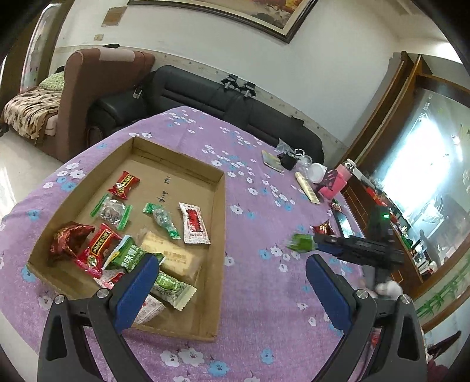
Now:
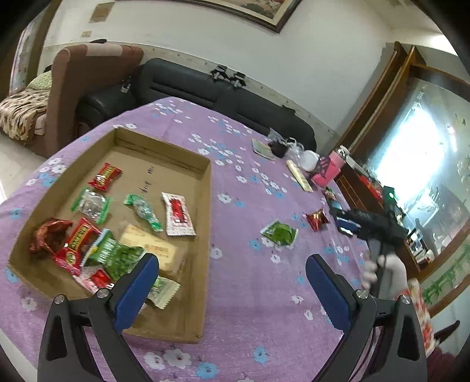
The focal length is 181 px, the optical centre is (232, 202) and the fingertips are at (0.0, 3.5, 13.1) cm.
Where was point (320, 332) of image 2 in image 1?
[323, 338]
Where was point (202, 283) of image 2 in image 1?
[216, 288]
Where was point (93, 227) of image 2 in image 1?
[114, 233]
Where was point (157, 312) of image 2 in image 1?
[173, 313]
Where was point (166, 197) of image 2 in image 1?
[183, 207]
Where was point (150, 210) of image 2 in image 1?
[168, 219]
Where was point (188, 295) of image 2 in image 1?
[203, 299]
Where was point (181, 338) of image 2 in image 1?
[198, 337]
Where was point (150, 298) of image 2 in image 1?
[169, 301]
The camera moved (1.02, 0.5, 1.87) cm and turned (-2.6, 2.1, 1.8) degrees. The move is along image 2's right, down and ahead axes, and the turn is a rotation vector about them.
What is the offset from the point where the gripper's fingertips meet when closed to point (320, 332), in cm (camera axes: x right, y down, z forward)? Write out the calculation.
Same point in image 1: (323, 338)
Lens distortion: too large to triangulate
Estimated depth ≈ 20.2 cm
Right of the camera ≈ 13.9 cm
Down from the camera ≈ 20.3 cm
From the fingertips = (right, down, depth) - fingertips = (13.9, 20.3, 20.2) - (0.0, 3.5, 13.1) = (13.9, 16.8, 7.1) cm
If I closed now, would that point be between the fingertips? no
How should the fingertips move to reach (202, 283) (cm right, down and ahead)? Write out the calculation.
Same point in image 1: (216, 288)
Lens distortion: too large to triangulate
Estimated depth ≈ 16.4 cm
Right of the camera ≈ -2.9 cm
Down from the camera ≈ 8.0 cm
From the fingertips = (right, down, depth) - fingertips = (-2.9, 8.0, 16.4) - (0.0, 3.5, 13.1) = (-2.9, 4.5, 3.3) cm
If I closed now, would that point be between the fingertips? no
